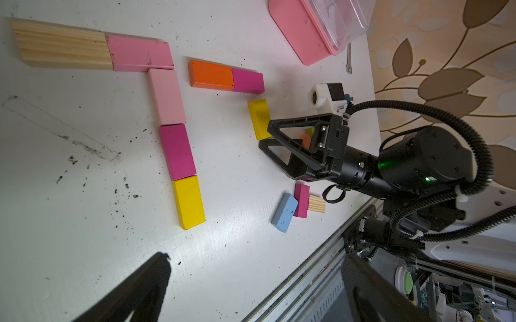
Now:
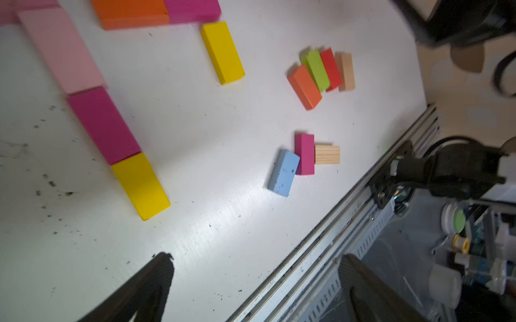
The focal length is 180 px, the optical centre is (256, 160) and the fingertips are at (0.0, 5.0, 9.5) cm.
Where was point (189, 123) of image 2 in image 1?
[228, 160]
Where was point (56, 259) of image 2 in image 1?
[109, 249]
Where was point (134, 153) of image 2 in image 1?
[191, 175]
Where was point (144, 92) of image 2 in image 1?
[205, 132]
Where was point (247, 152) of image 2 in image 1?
[262, 190]
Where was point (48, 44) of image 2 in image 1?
[161, 91]
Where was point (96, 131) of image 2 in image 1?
[172, 153]
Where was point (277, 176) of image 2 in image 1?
[280, 214]
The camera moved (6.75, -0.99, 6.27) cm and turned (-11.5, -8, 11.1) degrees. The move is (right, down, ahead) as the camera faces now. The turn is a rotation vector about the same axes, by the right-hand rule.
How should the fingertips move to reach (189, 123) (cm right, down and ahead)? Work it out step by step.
Same point in image 1: (228, 160)
Lens distortion: small
With the camera's turn undone = (228, 160) rotated by (11.5, 8, -11.1) degrees = (250, 127)
Shift in x = 250 - 189 = 61 px
Pixels from centre = 250 - 256 = -6 px
Depth = (focal length * move right - pixels from centre * move ahead) / shift = (180 * 6.75 - (-6) * 6.27) / 61 = (1215 - (-37.62)) / 61 = 1252.62 / 61 = 20.5 cm
Right of the camera: about -7.6 cm
Down from the camera: about -4.0 cm
Offset = (right, down, depth) - fingertips = (-7.6, -4.0, 20.5) - (0.0, 5.0, 9.5) = (-7.6, -9.0, 11.0) cm
Is that point where the fingertips would close? no
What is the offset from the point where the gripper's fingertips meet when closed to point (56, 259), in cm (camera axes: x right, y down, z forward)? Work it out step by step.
Same point in image 1: (109, 249)
Lens distortion: small
With the camera's turn undone = (109, 249) rotated by (11.5, 8, -11.1) degrees = (169, 222)
Shift in x = 169 - 56 = 113 px
Pixels from centre = 169 - 256 = -87 px
Depth = (focal length * move right - pixels from centre * move ahead) / shift = (180 * 6.75 - (-87) * 6.27) / 113 = (1215 - (-545.49)) / 113 = 1760.49 / 113 = 15.6 cm
Right of the camera: about -17.5 cm
Down from the camera: about 8.1 cm
Offset = (right, down, depth) - fingertips = (-17.5, 8.1, 15.6) - (0.0, 5.0, 9.5) = (-17.5, 3.1, 6.1) cm
Is that point where the fingertips would close? no
